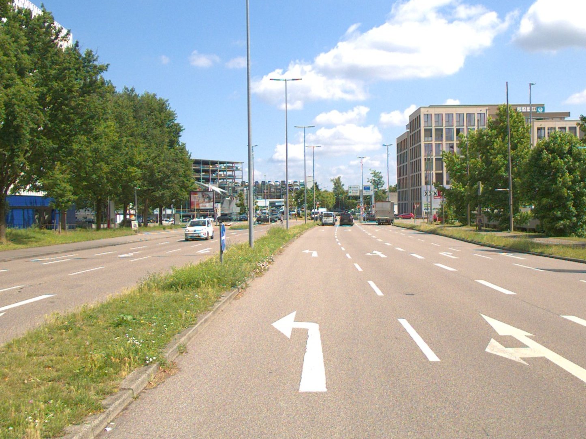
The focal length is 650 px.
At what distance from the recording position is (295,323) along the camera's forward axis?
9.67 m

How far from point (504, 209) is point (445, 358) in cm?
5089

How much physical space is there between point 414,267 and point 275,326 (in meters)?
11.8

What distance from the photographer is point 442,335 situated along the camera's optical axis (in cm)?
876

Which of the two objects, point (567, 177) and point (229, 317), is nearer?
point (229, 317)

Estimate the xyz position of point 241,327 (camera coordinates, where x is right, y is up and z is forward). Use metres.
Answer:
(-0.73, -1.46, 9.32)

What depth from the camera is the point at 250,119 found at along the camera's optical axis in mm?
26145

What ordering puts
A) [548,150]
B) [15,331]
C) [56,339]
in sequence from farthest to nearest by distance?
1. [548,150]
2. [15,331]
3. [56,339]

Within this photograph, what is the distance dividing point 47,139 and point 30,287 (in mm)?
31265

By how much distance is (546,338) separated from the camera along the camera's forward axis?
851 cm

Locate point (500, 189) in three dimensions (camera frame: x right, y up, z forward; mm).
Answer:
(17750, 2420, 55021)

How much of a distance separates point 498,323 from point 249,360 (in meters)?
4.48

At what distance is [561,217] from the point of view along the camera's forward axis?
42.4 metres

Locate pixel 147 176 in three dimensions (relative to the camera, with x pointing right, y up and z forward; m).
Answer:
(-16.56, 4.72, 75.70)

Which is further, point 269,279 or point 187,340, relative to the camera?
point 269,279

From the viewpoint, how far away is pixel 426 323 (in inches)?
385

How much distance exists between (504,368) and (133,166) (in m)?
63.7

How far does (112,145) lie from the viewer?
6844 centimetres

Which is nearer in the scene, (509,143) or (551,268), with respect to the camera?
(551,268)

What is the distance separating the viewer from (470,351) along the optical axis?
767 cm

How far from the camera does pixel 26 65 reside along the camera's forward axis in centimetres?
3620

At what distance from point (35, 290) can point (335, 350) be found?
9.86m

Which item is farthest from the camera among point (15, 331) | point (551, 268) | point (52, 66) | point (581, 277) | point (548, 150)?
point (548, 150)
